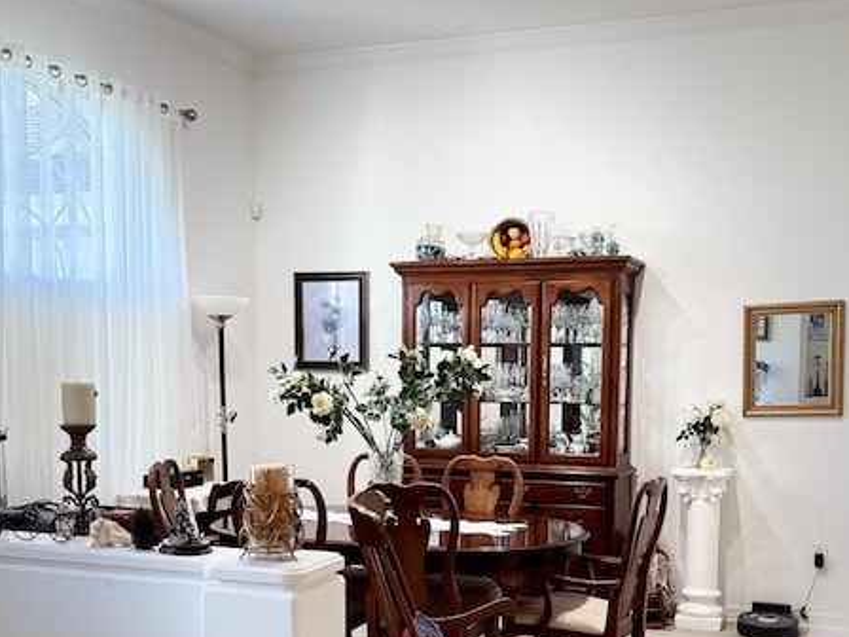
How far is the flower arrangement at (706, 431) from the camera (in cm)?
571.5
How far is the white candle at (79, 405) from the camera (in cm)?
310.9
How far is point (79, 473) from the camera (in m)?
3.131
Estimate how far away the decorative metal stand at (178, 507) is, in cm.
299.8
